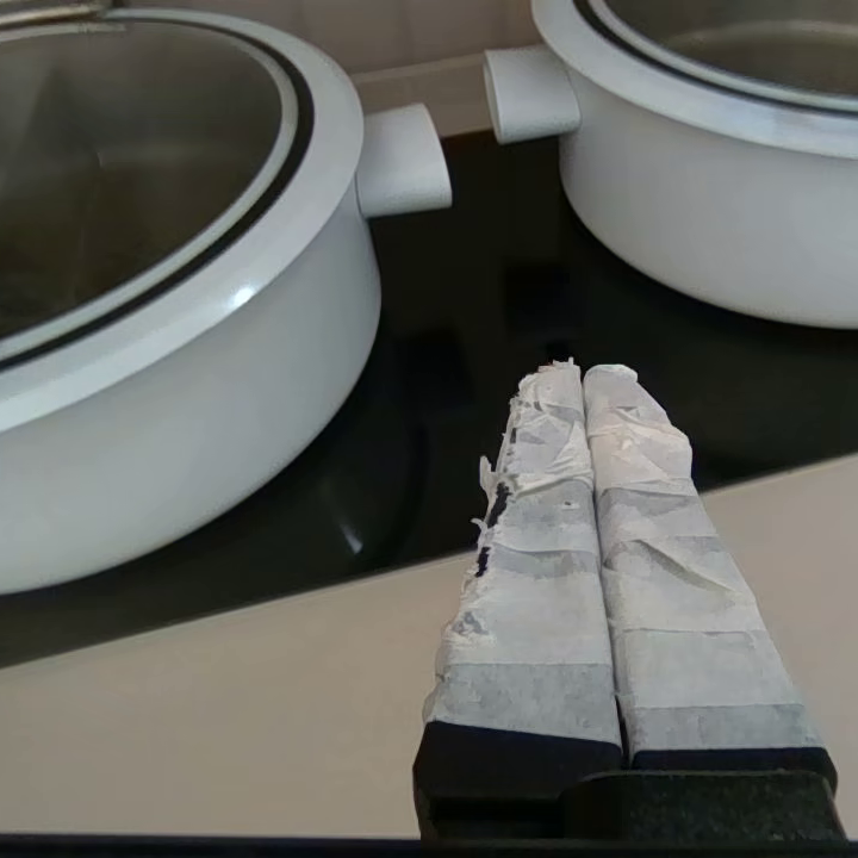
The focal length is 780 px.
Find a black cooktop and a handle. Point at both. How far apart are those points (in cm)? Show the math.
Black cooktop: at (513, 296), depth ≈ 44.0 cm
Handle: at (534, 105), depth ≈ 39.1 cm
Difference in the image plane ≈ 8.9 cm
Depth difference = 44.0 - 39.1 = 4.9 cm
Straight-line distance = sqrt(difference in the image plane^2 + depth difference^2) = sqrt(8.9^2 + 4.9^2) = 10.2 cm
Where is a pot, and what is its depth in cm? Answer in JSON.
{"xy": [846, 162], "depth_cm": 33.1}
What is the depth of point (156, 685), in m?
0.30
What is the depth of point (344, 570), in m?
0.33
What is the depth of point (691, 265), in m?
0.41
